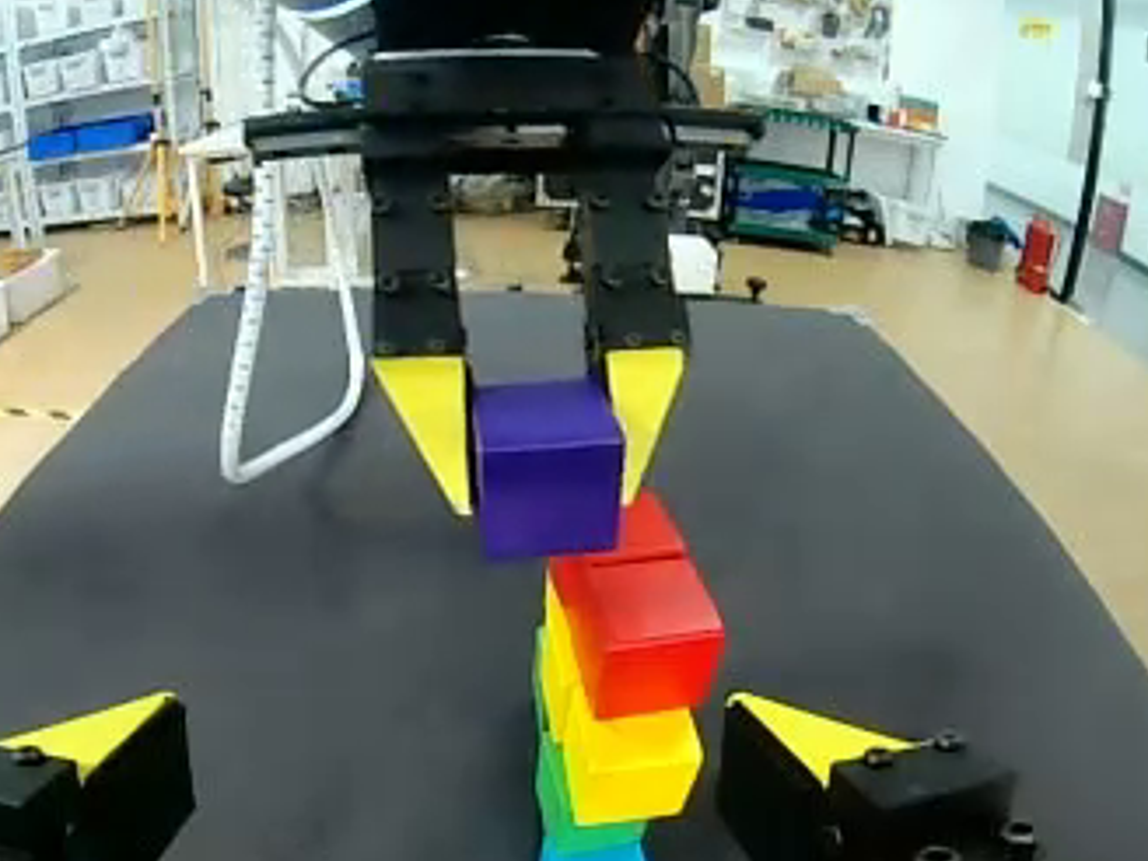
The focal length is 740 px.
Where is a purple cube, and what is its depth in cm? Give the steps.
Position in the image: (547, 439)
Edges: (546, 384), (552, 555)
Size in pixels = sqrt((552 - 546)^2 + (555 - 384)^2) = 171 px
Physical size ≈ 3.8 cm
Distance from the camera = focal length * physical size / size in pixels = 740 * 3.8 / 171 = 16.4 cm
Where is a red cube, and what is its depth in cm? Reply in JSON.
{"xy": [642, 614], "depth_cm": 17.7}
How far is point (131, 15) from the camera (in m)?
3.505
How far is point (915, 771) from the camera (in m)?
0.065
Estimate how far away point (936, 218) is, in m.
3.963
